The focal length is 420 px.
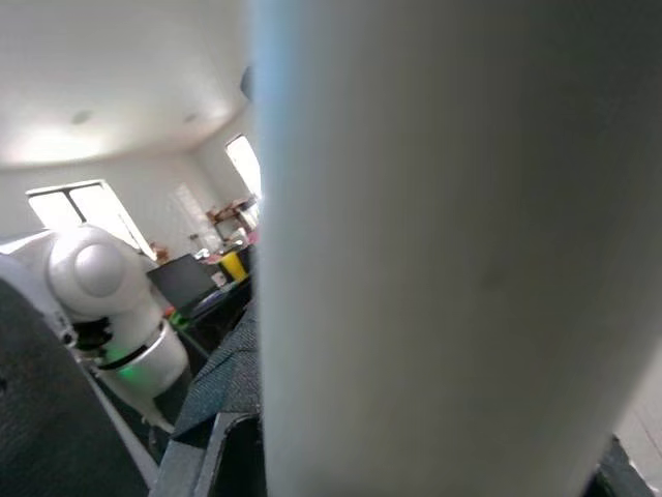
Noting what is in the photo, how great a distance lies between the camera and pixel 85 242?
29.0cm

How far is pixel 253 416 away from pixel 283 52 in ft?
0.173

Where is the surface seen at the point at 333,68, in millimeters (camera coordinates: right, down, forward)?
(0, -18, 43)

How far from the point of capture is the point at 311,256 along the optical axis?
51 millimetres

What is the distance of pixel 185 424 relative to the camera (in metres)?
0.067

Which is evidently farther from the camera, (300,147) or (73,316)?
(73,316)

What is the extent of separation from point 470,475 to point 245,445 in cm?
3.4

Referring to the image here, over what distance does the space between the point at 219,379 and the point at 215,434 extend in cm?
1.1

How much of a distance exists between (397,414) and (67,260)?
0.958ft

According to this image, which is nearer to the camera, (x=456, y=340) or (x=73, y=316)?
(x=456, y=340)

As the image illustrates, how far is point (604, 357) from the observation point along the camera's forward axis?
5.2 cm

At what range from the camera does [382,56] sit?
0.041m

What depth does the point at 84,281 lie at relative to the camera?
0.282 m

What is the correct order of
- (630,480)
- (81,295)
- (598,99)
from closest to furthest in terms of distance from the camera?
(598,99) → (630,480) → (81,295)

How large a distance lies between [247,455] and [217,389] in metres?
0.012

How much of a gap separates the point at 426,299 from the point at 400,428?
1.9cm

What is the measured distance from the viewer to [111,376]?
326 mm

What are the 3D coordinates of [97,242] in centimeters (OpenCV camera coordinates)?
(-16.7, -0.2, 29.5)

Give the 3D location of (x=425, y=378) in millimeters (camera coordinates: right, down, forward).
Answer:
(11, 17, 52)

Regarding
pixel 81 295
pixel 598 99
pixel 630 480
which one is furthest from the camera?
pixel 81 295

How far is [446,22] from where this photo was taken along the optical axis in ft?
0.129

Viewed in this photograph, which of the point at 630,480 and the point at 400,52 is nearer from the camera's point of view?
the point at 400,52

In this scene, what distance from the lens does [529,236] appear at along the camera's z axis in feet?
0.147
